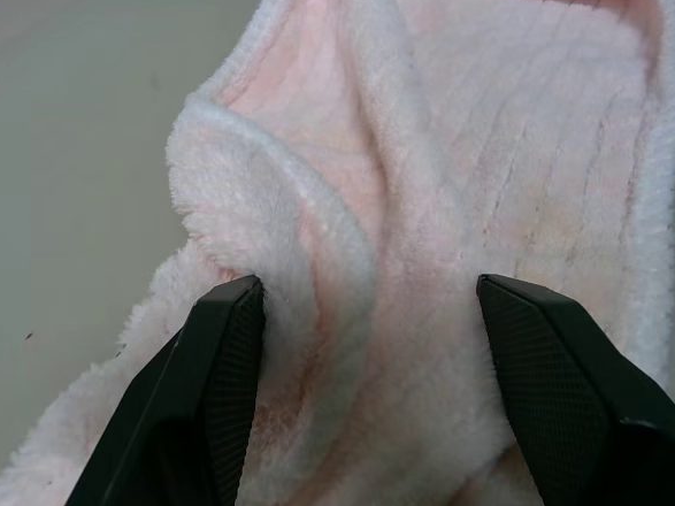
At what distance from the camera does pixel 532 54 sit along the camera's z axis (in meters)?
0.156

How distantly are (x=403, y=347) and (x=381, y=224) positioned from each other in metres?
0.030

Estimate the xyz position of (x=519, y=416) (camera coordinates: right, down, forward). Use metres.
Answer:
(0.032, 0.029, 0.080)

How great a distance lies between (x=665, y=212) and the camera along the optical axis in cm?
10.9

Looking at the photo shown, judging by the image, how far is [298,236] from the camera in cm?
10.0

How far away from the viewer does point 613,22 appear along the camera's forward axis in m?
0.166

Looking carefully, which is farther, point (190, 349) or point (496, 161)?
point (496, 161)

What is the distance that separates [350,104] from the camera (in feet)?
0.447

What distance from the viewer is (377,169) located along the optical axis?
4.63 inches

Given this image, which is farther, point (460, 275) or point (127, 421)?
point (460, 275)

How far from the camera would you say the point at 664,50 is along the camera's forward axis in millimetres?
148

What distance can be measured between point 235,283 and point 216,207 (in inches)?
0.97

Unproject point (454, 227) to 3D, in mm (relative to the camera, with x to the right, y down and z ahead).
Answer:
(26, -6, 103)

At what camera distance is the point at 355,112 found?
0.133 meters

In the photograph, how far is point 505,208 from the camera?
111mm

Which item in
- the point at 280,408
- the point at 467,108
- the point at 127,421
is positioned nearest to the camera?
the point at 127,421

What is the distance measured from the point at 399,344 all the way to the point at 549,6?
0.159 meters

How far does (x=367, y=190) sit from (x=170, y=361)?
6.6 cm

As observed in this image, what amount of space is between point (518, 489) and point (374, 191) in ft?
0.231

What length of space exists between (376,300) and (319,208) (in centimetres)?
2.5

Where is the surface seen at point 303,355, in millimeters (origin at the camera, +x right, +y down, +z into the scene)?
(-7, 21, 91)

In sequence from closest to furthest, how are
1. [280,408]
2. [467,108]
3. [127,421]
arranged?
[127,421], [280,408], [467,108]

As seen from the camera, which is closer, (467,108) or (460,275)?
(460,275)
